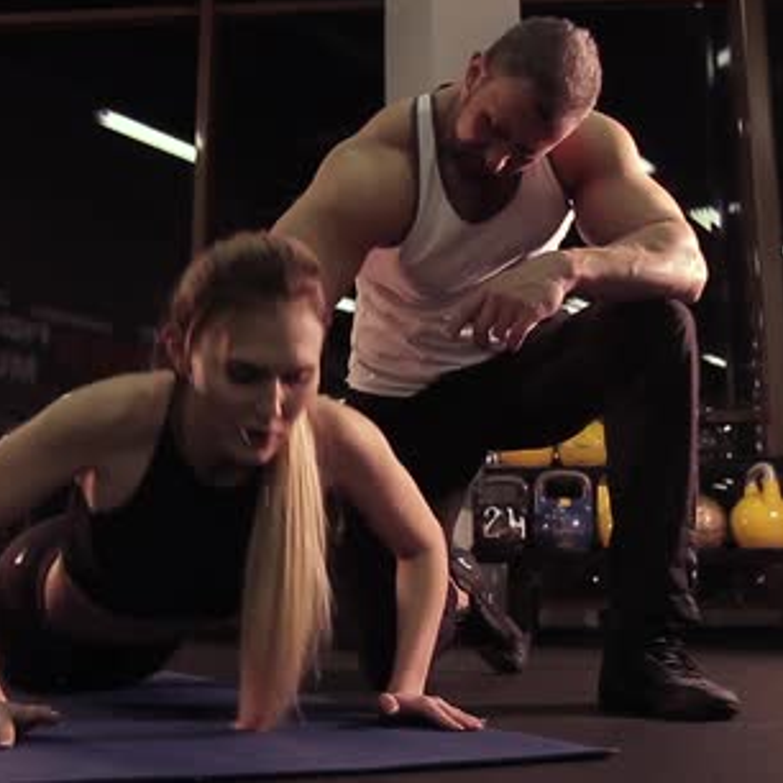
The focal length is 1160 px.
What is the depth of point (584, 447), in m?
3.234
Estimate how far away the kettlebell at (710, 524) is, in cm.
300.4
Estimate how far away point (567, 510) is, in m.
3.033
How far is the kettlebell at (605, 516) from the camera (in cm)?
306.4
